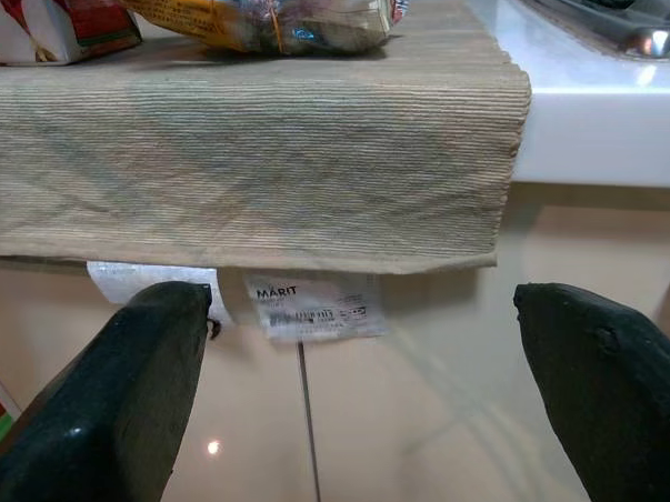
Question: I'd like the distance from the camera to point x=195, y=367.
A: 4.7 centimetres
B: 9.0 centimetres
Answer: B

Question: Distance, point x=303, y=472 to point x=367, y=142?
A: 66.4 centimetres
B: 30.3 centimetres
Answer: B

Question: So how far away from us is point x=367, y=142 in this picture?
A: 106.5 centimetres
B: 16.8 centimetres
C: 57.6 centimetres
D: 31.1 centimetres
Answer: B

